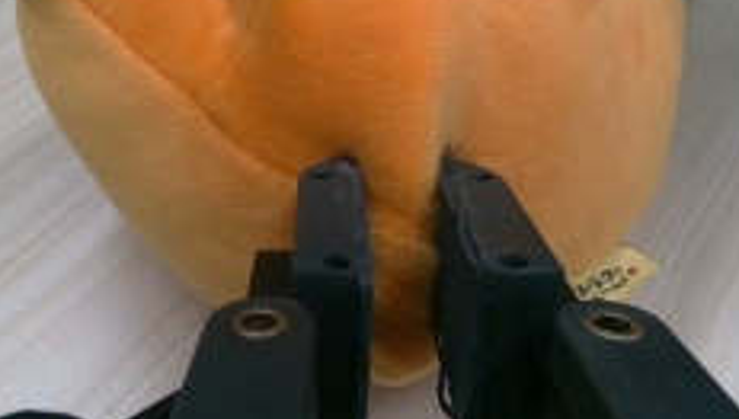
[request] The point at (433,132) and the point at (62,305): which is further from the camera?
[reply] point at (62,305)
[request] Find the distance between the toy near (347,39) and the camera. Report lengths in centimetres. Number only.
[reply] 9.0
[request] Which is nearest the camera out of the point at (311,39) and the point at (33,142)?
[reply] point at (311,39)
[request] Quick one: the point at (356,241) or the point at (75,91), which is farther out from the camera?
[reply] point at (75,91)
